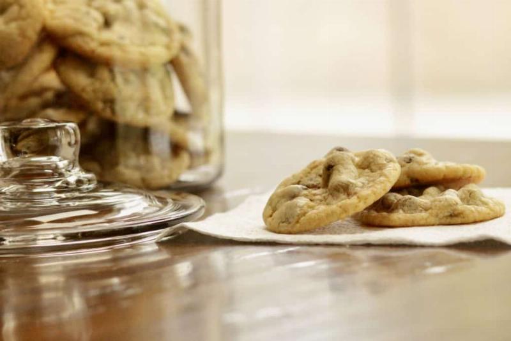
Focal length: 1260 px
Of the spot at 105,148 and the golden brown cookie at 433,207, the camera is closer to the golden brown cookie at 433,207.
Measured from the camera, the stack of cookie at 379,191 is 60.1cm away.
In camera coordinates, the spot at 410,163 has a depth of 64.2cm.
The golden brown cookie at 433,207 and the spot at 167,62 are 21.8cm apart.
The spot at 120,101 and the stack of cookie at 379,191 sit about 19.6cm from each other.
